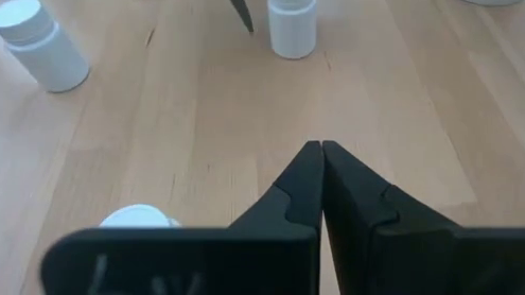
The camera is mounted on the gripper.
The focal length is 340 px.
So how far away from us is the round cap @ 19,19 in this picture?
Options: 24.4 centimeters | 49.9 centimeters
24.4 centimeters

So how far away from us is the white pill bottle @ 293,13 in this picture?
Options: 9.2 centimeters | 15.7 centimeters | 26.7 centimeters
26.7 centimeters

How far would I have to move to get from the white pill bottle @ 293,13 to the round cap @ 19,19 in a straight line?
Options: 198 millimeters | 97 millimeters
198 millimeters

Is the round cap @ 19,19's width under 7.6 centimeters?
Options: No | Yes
Yes

